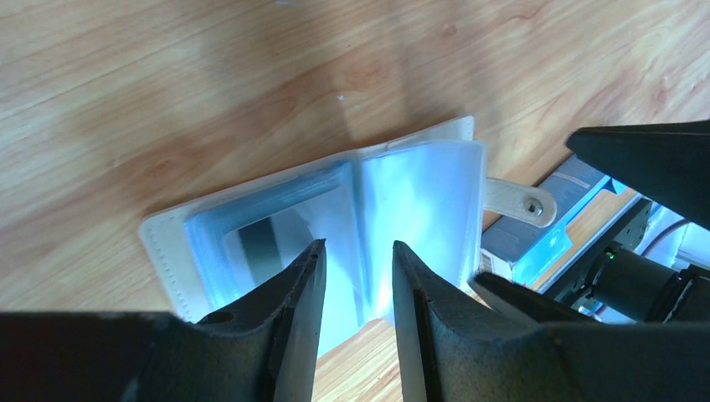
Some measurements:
> i need the depth for the spot at pixel (20, 85)
Report lengths in centimeters.
Roughly 9.3 centimetres.
> Give the depth of the spot at pixel (282, 98) relative to the camera. Report lengths in centimeters.
Roughly 13.4 centimetres.
> From the camera's point of view, is the spot at pixel (421, 387) or the spot at pixel (220, 297) farther away?
The spot at pixel (220, 297).
> Which one is deeper in the image, the spot at pixel (645, 92) or the spot at pixel (402, 46)?
The spot at pixel (645, 92).
> Give the 3D distance separating the spot at pixel (220, 297) and the spot at pixel (20, 85). Report lengths in centimeters.
Roughly 9.0 centimetres.
> Judge whether the spot at pixel (145, 293) lies more than 6 centimetres away from the camera.
Yep.
